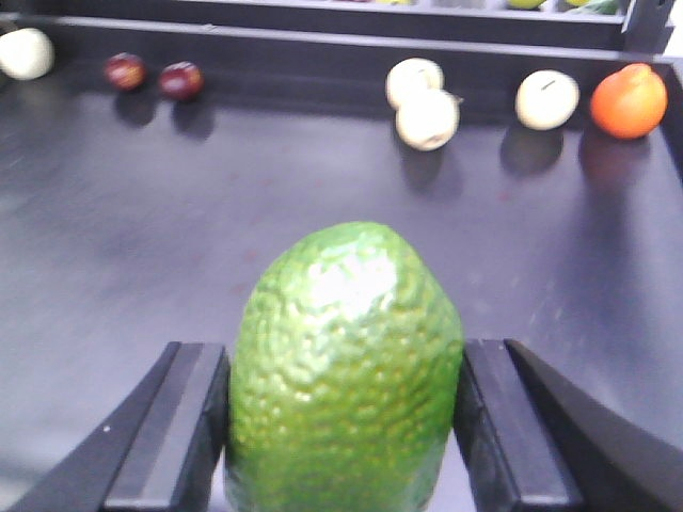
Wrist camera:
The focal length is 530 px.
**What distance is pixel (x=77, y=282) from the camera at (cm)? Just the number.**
61.0

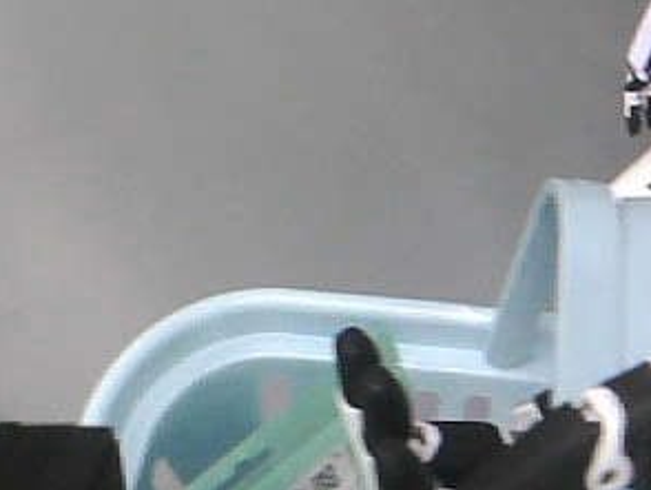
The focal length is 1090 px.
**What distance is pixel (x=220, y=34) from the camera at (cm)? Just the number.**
136.4

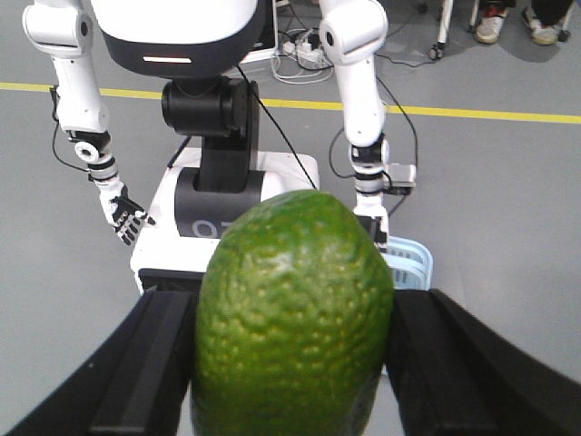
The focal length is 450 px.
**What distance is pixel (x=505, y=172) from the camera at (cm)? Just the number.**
170.0

